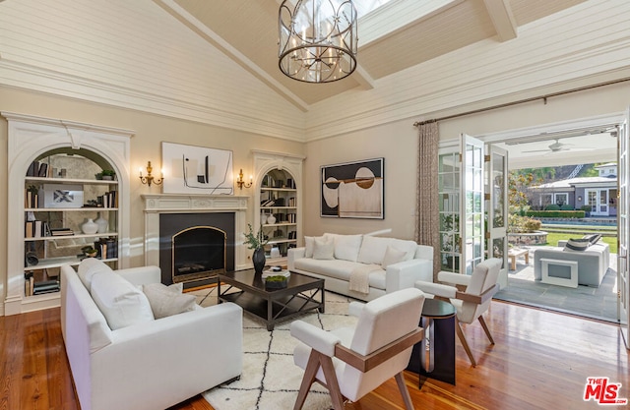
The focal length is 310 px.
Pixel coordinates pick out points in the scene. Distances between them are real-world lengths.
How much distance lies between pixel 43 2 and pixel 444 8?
209 inches

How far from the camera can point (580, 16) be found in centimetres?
358

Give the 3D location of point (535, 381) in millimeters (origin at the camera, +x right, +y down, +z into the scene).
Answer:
(1739, 1394, 2451)

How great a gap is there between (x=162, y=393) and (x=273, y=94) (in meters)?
5.89

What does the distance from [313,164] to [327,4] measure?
14.8 feet

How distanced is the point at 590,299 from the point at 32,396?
21.1 ft

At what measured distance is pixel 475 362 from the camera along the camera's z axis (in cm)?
275

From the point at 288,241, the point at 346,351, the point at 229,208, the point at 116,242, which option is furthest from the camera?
the point at 288,241

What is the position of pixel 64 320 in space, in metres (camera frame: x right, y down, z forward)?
(-2.43, 1.12, 3.02)

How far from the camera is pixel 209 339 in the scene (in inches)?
87.6

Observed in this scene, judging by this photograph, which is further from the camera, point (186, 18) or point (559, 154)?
point (559, 154)

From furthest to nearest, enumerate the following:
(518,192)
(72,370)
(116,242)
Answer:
(518,192), (116,242), (72,370)

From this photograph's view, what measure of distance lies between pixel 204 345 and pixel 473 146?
4131 mm

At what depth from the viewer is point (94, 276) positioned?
246 centimetres

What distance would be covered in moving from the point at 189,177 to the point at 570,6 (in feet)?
19.1

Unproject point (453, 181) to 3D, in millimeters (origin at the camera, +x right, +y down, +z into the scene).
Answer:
(2147, -367, 4836)

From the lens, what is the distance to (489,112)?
4.44m

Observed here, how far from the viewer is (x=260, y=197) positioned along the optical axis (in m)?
6.59

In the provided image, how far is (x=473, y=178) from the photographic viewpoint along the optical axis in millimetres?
4391

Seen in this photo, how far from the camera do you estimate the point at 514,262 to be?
6629 millimetres

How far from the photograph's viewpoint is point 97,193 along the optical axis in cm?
499

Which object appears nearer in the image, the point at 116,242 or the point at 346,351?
the point at 346,351
